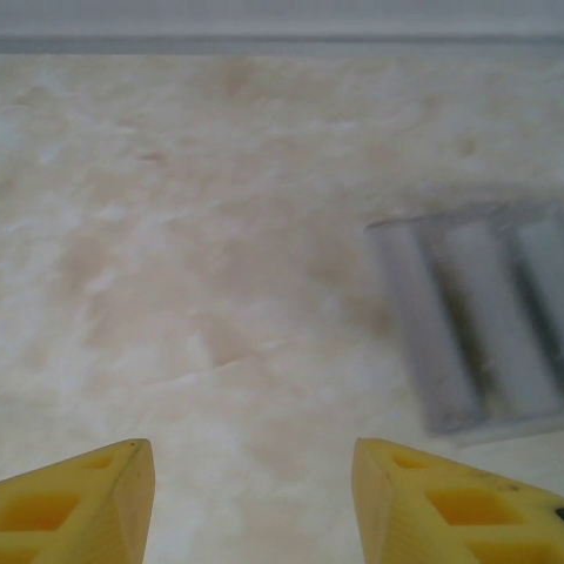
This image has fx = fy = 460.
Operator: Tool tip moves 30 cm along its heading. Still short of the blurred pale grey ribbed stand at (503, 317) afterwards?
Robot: no
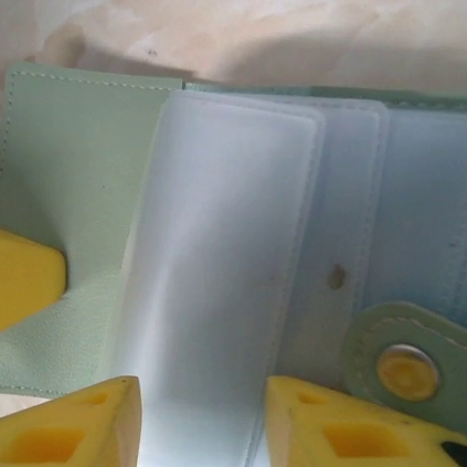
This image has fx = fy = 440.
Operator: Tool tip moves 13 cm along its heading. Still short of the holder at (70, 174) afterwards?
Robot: no
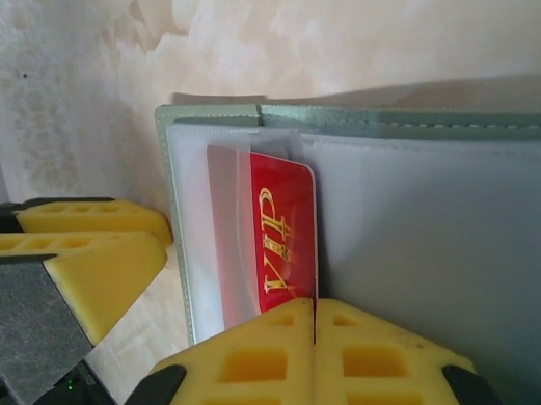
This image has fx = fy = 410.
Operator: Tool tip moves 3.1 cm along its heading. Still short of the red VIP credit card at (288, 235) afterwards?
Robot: no
